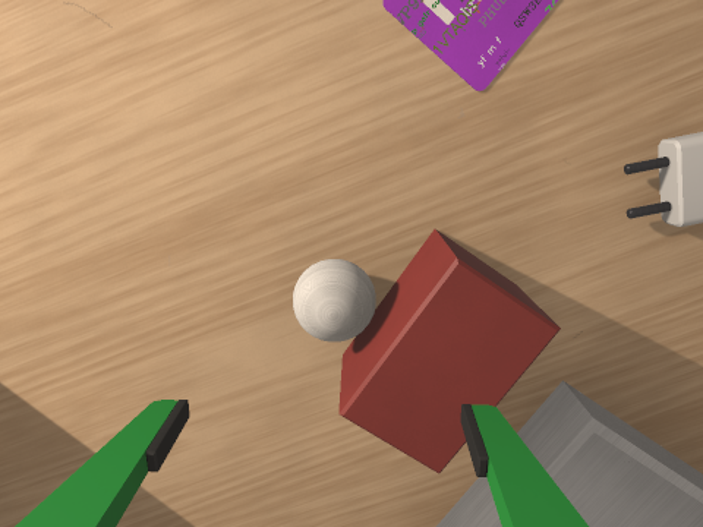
**Question:** depth of the ball seen at (x=334, y=300)
**Answer:** about 0.196m

**Question:** From where this photo was taken, how far away is the plug seen at (x=702, y=176)?
**Answer:** about 0.201m

**Question:** So is point (x=634, y=95) further from the camera than 0.1m, would you say?
**Answer:** yes

**Question:** Out of the block seen at (x=440, y=352) and point (x=526, y=242), which one is the farther away?
**Answer:** point (x=526, y=242)

